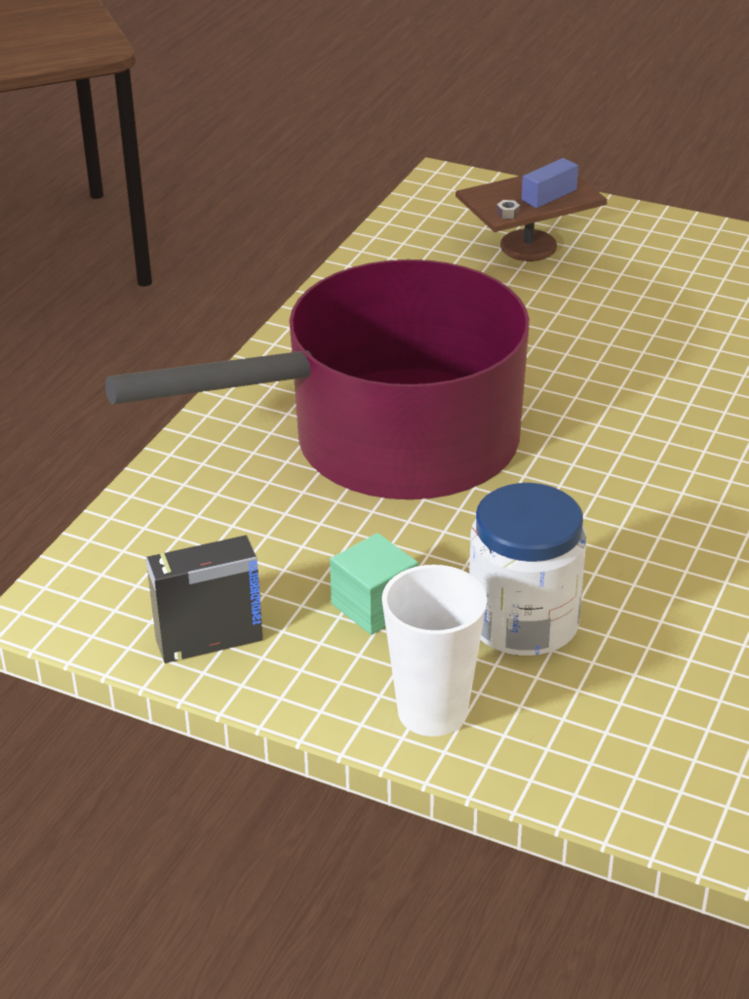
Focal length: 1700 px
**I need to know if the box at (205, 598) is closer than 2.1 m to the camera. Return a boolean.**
True

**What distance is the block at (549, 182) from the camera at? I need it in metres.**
1.67

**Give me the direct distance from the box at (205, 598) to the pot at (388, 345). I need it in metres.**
0.40

